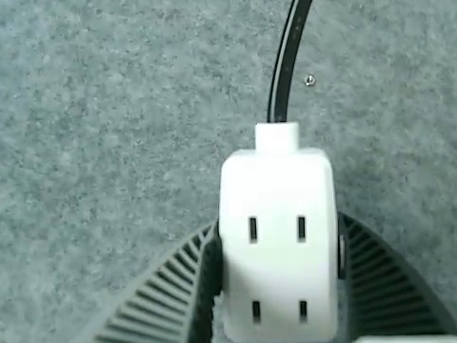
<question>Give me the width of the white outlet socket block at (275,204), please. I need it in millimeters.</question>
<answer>About 30 mm.</answer>
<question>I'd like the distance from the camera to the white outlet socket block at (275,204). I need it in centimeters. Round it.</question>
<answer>About 11 cm.</answer>
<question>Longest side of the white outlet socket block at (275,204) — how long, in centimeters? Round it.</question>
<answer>About 6 cm.</answer>
